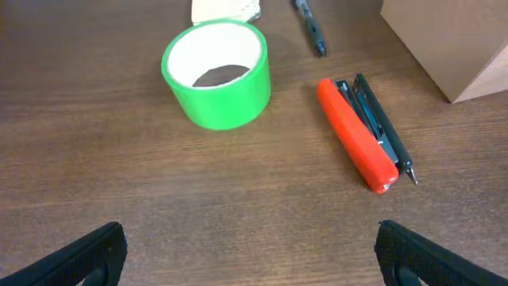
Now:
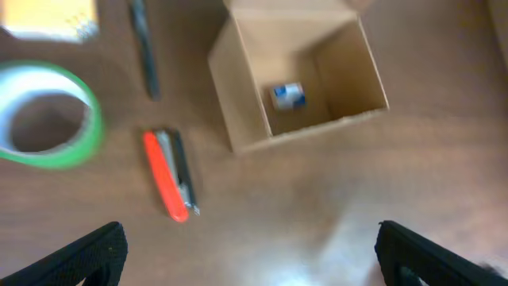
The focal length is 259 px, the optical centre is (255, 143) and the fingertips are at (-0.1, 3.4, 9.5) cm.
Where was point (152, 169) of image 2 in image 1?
[335, 122]
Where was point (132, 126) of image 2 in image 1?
[302, 86]
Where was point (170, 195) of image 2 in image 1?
[368, 151]
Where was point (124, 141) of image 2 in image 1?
[293, 100]
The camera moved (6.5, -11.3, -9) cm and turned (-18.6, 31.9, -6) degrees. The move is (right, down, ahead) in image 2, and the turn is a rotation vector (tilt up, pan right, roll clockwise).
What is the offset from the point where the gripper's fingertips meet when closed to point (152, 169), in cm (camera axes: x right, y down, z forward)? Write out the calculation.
Match in image 1: (335, 122)
Lens distortion: small
Without the rotation = (335, 122) rotated by (18.6, -31.9, 6) degrees = (193, 32)
Shift in y = 32 - 169 = -137 px
Pixels from centre = 32 - 143 = -111 px
Depth = (focal length * move down - pixels from centre * move ahead) / shift = (259 * (-11.3) - (-111) * (-9)) / (-137) = (-2926.7 - 999) / (-137) = -3925.7 / (-137) = 28.7 cm
Right of the camera = (x - centre x) * depth / focal length = (152 - 255) * 28.7 / 259 = -11.4 cm
Down from the camera = (y - centre y) * depth / focal length = (169 - 143) * 28.7 / 259 = 2.9 cm
From the fingertips = (right, down, depth) - fingertips = (-11.4, 2.9, 28.7) - (-0.1, 3.4, 9.5) = (-11.3, -0.5, 19.2) cm
If I closed now, would that point be between the fingertips? no
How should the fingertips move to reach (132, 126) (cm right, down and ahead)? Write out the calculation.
Match in image 1: (302, 86)
Lens distortion: small
Without the rotation = (302, 86) rotated by (18.6, -31.9, 6) degrees = (160, -23)
Shift in y = -23 - 126 = -149 px
Pixels from centre = -23 - 143 = -166 px
Depth = (focal length * move down - pixels from centre * move ahead) / shift = (259 * (-11.3) - (-166) * (-9)) / (-149) = (-2926.7 - 1494) / (-149) = -4420.7 / (-149) = 29.7 cm
Right of the camera = (x - centre x) * depth / focal length = (132 - 255) * 29.7 / 259 = -14.1 cm
Down from the camera = (y - centre y) * depth / focal length = (126 - 143) * 29.7 / 259 = -1.9 cm
From the fingertips = (right, down, depth) - fingertips = (-14.1, -1.9, 29.7) - (-0.1, 3.4, 9.5) = (-14.0, -5.3, 20.2) cm
If I closed now, would that point be between the fingertips? no
